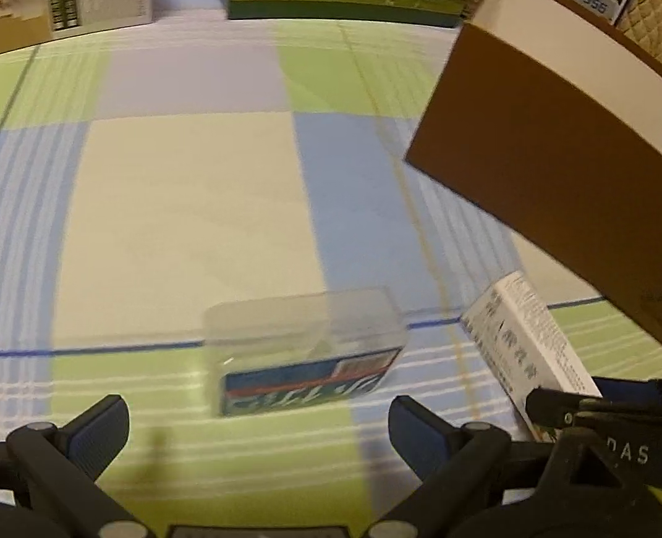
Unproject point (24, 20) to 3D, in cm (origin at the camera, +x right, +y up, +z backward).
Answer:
(-25.3, 22.3, -29.1)

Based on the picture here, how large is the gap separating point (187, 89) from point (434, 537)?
0.336 metres

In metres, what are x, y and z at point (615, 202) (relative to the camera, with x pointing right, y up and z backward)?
(0.187, 0.044, -0.257)

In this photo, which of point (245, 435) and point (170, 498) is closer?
point (170, 498)

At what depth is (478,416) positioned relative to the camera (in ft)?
0.776

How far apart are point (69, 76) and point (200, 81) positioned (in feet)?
0.357

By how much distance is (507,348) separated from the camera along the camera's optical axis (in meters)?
0.240

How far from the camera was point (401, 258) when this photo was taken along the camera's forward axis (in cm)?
28.1

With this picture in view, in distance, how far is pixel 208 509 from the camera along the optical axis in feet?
0.588

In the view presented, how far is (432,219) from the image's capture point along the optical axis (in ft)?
1.000

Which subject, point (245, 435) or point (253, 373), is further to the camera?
point (245, 435)

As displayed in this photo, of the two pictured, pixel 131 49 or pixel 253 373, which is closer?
pixel 253 373

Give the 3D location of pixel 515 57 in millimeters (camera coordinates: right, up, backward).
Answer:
(109, 120, -230)

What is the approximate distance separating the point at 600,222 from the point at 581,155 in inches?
2.00

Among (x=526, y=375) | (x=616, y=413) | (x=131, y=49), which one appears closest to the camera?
(x=616, y=413)

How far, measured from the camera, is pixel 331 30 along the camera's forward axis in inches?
16.32

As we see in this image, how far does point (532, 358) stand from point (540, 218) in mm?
118

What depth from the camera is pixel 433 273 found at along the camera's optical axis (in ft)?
0.921

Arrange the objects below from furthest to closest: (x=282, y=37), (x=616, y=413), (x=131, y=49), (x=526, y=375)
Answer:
(x=282, y=37), (x=131, y=49), (x=526, y=375), (x=616, y=413)

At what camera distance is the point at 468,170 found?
0.305 m

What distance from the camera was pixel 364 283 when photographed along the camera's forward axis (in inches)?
10.39

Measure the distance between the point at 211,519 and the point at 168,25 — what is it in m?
0.401

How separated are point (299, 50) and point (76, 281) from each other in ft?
0.922
